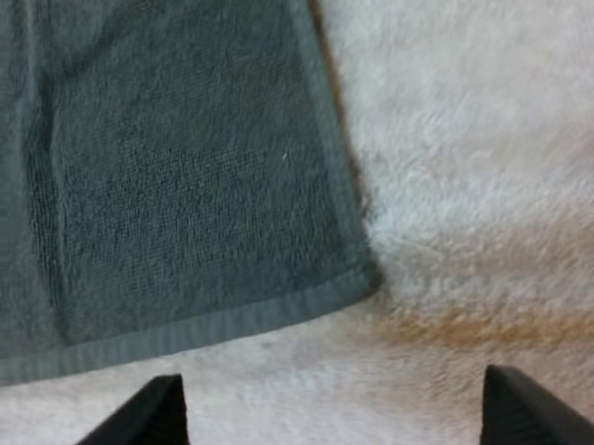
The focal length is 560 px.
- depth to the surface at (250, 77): 10.1 inches
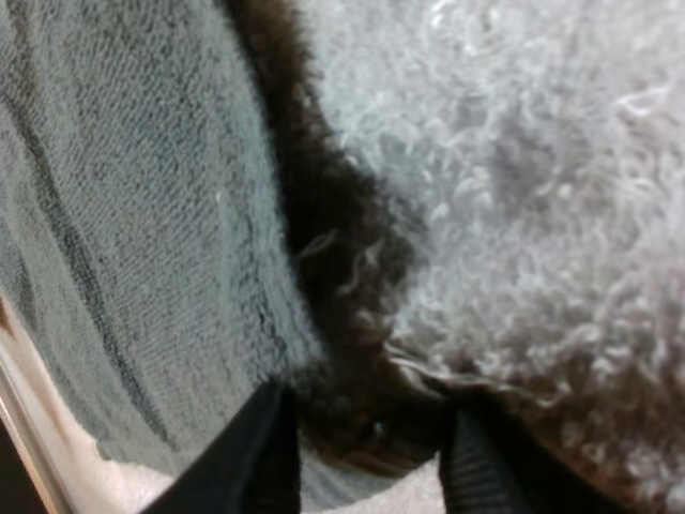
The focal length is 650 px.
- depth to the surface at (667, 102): 2.9 inches
